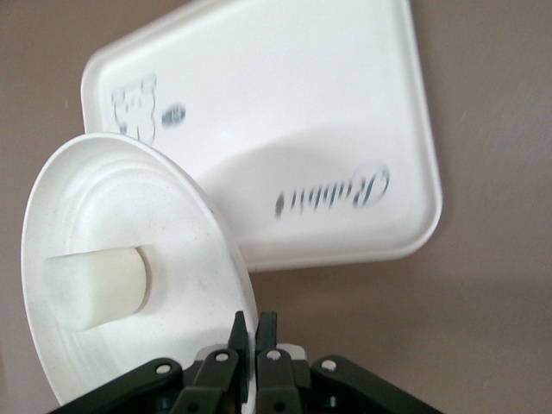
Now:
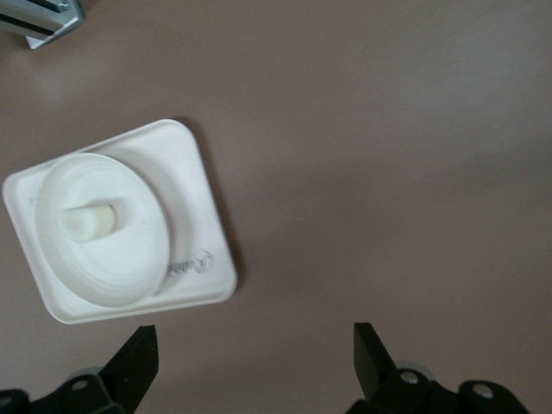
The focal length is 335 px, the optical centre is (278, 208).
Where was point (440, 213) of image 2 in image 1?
out of view
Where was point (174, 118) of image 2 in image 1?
out of view
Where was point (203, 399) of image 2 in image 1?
out of view
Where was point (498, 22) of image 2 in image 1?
out of view
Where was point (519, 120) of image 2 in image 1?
out of view
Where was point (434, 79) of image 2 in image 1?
out of view
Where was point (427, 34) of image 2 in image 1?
out of view
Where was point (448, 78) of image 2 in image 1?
out of view
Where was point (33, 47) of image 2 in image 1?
out of view
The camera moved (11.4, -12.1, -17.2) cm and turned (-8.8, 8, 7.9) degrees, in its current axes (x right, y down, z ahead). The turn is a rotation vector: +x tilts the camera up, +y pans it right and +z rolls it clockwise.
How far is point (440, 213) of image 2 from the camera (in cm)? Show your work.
Match in image 1: out of view, so can't triangulate
Depth ≈ 32.2 cm
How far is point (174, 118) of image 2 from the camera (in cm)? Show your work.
Match in image 1: out of view, so can't triangulate
Depth ≈ 37.5 cm
